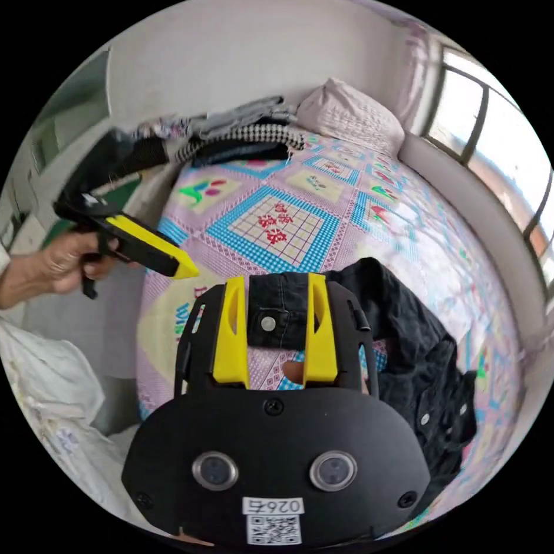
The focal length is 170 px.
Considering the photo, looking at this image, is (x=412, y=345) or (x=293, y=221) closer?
(x=412, y=345)

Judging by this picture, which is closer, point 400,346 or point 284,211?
point 400,346

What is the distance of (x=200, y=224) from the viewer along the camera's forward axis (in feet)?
1.322

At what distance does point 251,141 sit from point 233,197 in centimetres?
32.0

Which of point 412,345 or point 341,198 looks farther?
point 341,198

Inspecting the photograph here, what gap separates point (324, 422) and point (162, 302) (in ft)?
1.135

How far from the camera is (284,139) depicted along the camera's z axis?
56.2 centimetres

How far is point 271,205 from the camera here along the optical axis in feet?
1.554

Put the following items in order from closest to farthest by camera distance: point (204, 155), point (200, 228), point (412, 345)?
point (412, 345), point (200, 228), point (204, 155)

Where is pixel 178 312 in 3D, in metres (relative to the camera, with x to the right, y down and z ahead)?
(-0.188, 0.065, 0.279)

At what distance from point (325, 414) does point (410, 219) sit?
869 millimetres

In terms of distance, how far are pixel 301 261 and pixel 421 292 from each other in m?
0.378

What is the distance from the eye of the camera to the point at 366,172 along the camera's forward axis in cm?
78.5

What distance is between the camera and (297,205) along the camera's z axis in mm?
490

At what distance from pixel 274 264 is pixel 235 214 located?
7.74 inches

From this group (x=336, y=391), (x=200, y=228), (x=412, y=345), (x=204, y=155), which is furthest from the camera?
(x=204, y=155)

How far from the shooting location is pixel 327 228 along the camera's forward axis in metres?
0.447

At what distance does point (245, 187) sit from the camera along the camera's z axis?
51.7cm

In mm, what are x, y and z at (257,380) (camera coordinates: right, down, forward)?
(-32, 167, 238)

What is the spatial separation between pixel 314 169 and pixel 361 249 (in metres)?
0.494

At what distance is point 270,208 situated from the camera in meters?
0.465

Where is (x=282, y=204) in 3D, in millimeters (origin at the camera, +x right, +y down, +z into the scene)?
(17, -220, 481)

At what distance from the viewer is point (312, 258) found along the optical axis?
0.382 metres
